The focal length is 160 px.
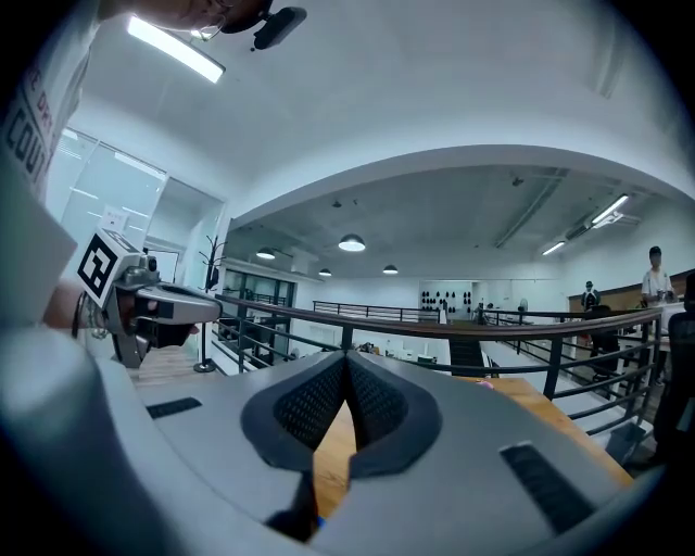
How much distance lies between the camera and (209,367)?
60.83 inches

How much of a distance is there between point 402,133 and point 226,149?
8.217 ft

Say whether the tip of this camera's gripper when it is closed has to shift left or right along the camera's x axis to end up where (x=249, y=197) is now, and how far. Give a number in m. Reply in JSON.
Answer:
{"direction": "left", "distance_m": 1.440}

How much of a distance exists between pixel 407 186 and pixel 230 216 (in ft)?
10.010

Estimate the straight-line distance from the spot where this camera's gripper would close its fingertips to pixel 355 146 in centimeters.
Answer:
163.7

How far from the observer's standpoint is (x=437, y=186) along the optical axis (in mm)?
2642

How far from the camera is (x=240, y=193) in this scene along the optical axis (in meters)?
2.140

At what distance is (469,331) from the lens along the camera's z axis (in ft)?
2.311

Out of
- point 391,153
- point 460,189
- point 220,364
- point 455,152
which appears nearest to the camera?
point 455,152

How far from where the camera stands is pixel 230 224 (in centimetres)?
226.2

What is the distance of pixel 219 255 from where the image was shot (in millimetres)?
1880

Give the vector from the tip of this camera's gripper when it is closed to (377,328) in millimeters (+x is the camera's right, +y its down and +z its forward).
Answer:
(176, 271, 833)

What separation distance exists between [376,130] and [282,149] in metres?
1.546

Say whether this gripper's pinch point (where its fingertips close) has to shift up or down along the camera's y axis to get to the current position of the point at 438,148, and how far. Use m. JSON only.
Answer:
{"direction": "up", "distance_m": 0.893}

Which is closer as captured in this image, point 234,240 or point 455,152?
point 455,152

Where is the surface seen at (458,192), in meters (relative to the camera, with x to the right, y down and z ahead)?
(2.139, -1.579, 2.665)

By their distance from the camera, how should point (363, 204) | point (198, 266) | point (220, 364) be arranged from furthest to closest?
point (363, 204)
point (198, 266)
point (220, 364)

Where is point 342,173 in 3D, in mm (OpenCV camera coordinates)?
(-51, -827, 1228)

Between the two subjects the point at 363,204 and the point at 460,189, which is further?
the point at 363,204

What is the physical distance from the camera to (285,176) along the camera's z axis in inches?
66.22

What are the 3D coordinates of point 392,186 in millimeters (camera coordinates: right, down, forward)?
(828, -1659, 2848)

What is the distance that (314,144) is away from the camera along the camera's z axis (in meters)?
1.587

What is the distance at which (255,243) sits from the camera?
4.793 metres

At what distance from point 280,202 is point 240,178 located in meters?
1.215

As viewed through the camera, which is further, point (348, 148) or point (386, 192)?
point (386, 192)

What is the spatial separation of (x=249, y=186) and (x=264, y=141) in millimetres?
763

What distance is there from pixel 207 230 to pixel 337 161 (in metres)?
2.289
